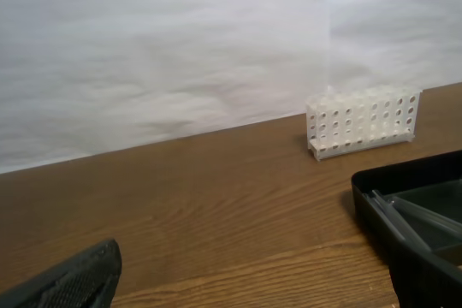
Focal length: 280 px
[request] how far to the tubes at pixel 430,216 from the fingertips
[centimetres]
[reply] The fingertips are 31.6 cm from the tubes at pixel 430,216.
